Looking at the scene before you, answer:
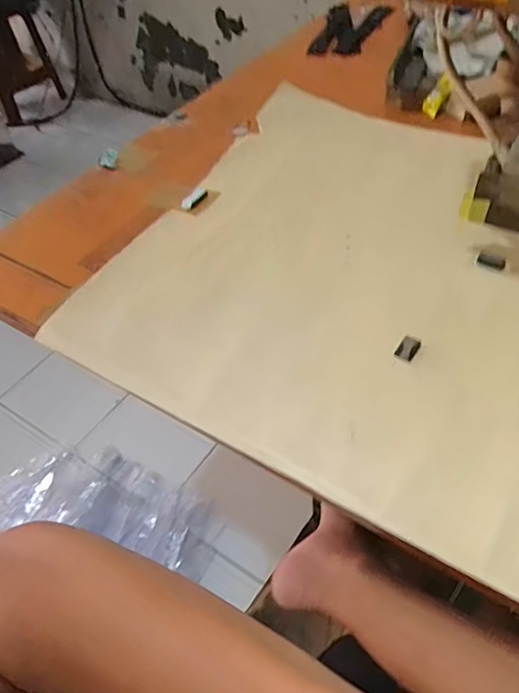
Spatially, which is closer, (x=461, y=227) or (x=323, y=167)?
(x=461, y=227)

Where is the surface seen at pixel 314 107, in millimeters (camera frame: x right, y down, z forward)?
(69, -298, 682)

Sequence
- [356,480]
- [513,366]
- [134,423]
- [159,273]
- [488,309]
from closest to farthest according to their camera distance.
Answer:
1. [356,480]
2. [513,366]
3. [488,309]
4. [159,273]
5. [134,423]

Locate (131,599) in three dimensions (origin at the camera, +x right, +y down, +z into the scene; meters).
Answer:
(-0.062, 0.122, 0.263)

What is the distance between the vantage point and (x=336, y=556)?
1.880ft

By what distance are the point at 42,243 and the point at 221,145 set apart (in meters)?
0.283

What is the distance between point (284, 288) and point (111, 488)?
953mm

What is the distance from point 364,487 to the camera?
0.362 meters

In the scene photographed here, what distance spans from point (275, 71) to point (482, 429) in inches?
26.74

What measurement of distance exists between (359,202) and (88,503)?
98.8 centimetres

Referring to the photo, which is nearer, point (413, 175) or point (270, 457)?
point (270, 457)

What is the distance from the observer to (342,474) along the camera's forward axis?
367 millimetres

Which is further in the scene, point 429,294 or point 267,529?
point 267,529

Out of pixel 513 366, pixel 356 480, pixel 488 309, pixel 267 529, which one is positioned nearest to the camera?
pixel 356 480

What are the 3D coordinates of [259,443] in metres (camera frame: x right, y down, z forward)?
(0.000, 0.068, 0.384)

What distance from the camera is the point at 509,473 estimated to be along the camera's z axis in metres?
0.340

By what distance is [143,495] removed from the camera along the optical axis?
128.5 cm

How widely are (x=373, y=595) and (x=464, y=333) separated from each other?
27.9 centimetres

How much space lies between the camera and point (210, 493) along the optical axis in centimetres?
120.4

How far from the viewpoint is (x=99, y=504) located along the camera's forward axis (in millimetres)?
1268

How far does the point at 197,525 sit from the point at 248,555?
0.139m

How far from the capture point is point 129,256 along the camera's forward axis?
52.5 centimetres

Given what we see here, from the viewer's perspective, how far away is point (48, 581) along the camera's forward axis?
0.276 m
